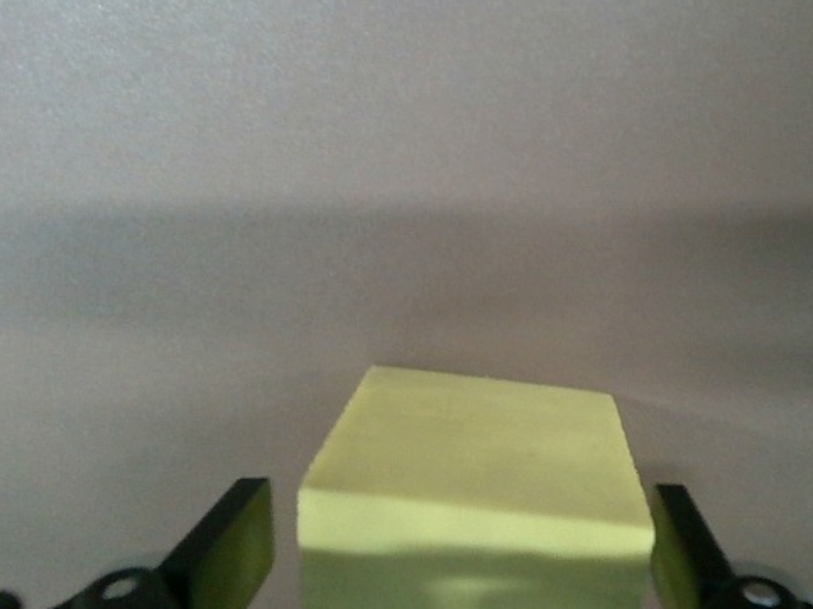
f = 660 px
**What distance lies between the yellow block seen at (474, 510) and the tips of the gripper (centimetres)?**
Roughly 5.7 cm

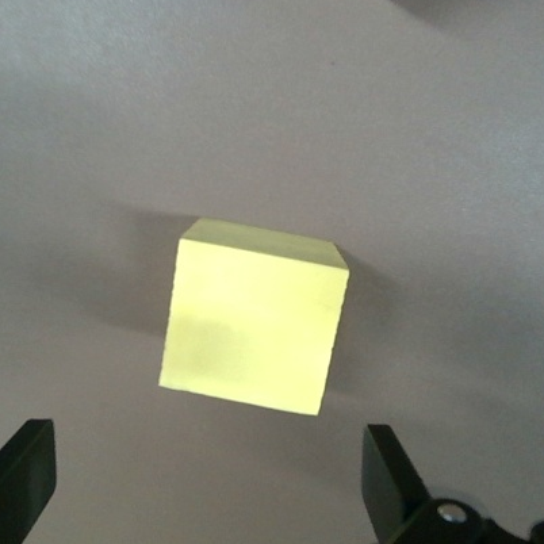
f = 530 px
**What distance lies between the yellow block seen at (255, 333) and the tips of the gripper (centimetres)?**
Roughly 4.8 cm

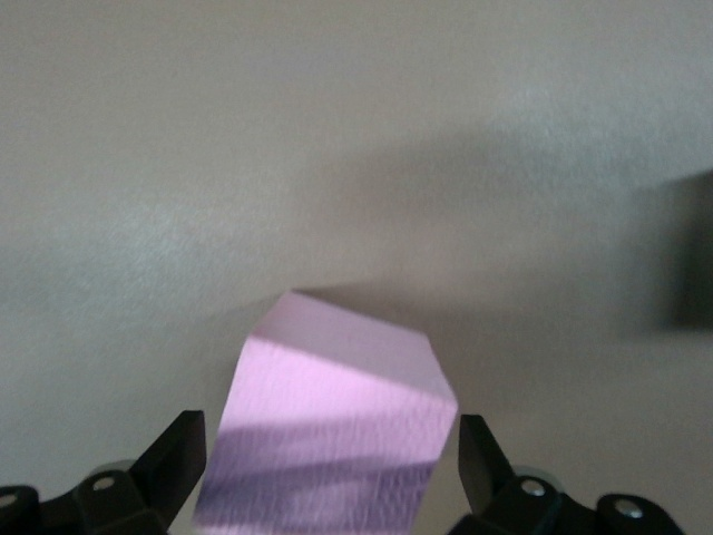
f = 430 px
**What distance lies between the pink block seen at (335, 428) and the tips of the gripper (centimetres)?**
Roughly 5.2 cm

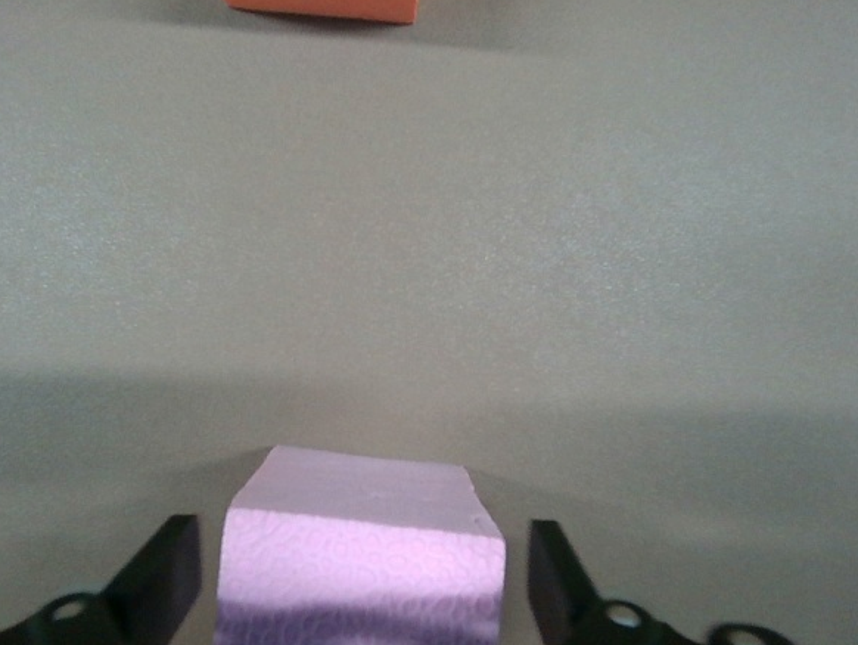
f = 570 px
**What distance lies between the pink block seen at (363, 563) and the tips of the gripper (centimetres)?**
Roughly 5.4 cm

